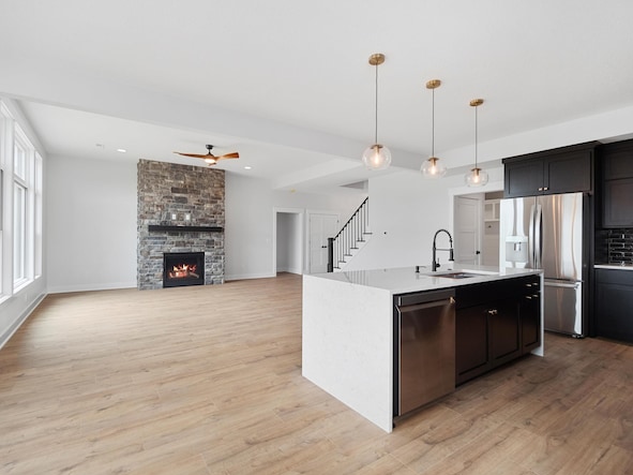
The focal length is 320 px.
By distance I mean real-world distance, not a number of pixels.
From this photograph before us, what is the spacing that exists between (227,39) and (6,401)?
338 centimetres

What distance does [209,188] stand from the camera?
27.3 feet

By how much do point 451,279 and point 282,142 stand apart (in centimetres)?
297

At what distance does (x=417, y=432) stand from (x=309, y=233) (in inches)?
339

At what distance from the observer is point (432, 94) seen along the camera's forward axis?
11.8ft

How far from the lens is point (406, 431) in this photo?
2168 mm

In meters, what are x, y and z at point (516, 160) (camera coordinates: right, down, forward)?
(3.02, -1.16, 4.91)

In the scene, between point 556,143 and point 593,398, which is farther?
point 556,143

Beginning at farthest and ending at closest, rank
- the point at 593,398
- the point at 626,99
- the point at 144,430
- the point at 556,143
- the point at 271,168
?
1. the point at 271,168
2. the point at 556,143
3. the point at 626,99
4. the point at 593,398
5. the point at 144,430

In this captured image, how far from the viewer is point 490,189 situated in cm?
577

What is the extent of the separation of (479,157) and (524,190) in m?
0.89

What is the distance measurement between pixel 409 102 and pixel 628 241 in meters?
3.60

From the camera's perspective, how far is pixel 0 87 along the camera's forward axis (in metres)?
2.81

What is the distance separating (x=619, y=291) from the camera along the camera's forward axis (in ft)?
13.6

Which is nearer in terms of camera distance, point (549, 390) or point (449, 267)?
point (549, 390)

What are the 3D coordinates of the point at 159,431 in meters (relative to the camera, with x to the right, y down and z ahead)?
(-1.07, 1.31, 2.13)

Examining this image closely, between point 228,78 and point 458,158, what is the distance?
13.6 feet

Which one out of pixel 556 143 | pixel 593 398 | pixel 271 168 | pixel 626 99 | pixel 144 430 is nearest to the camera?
pixel 144 430

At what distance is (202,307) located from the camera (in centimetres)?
575

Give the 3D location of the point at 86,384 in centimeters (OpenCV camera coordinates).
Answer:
(-205, 130, 278)

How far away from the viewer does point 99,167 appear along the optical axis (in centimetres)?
728

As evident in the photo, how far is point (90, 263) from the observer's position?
7235mm

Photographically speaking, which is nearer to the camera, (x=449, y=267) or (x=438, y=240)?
(x=449, y=267)
